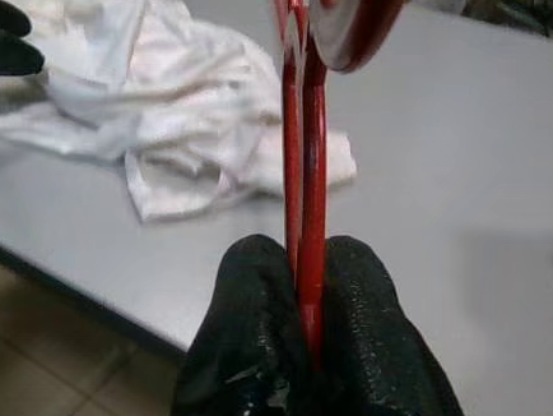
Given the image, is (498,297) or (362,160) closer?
(498,297)

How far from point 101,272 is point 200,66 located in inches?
6.90

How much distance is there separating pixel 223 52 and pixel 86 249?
190mm

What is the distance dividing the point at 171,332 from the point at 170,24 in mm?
265

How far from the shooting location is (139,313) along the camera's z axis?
0.752 ft

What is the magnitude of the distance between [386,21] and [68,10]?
402mm

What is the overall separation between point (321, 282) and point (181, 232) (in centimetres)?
20.6

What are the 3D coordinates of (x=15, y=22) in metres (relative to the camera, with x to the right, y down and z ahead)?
(-0.182, -0.129, 0.354)

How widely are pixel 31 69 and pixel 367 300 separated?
313mm

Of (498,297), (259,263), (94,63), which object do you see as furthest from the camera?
(94,63)

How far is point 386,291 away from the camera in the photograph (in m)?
0.075

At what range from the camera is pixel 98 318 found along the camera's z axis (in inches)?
9.35

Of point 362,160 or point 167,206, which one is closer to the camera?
point 167,206

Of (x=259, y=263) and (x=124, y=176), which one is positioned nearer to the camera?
(x=259, y=263)

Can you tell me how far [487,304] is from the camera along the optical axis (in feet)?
0.877

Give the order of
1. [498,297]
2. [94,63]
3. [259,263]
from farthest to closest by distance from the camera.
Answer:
1. [94,63]
2. [498,297]
3. [259,263]

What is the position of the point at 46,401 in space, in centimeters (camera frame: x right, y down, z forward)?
(-43.9, 36.8, 94.9)

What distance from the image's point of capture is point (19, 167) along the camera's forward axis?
306mm

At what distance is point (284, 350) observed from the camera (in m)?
0.061

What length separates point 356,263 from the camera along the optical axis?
0.259ft

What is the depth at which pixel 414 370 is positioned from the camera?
62 mm

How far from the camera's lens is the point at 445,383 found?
0.064 meters

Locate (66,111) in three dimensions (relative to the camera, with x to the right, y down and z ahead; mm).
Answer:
(-138, -63, 335)
